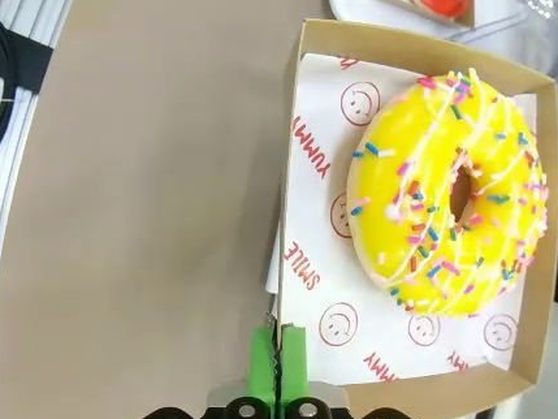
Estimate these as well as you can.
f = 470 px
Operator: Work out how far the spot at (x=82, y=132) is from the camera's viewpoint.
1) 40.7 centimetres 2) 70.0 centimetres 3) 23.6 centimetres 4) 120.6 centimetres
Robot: 1
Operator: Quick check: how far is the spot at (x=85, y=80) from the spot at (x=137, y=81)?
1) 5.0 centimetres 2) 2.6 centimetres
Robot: 1
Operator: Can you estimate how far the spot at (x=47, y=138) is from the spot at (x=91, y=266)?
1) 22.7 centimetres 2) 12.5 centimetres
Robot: 2
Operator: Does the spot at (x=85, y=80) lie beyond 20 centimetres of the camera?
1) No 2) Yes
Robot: 2
